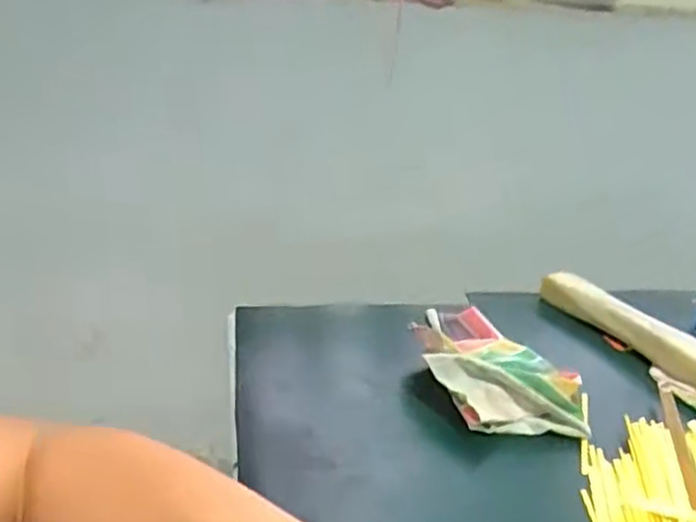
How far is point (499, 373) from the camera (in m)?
0.62
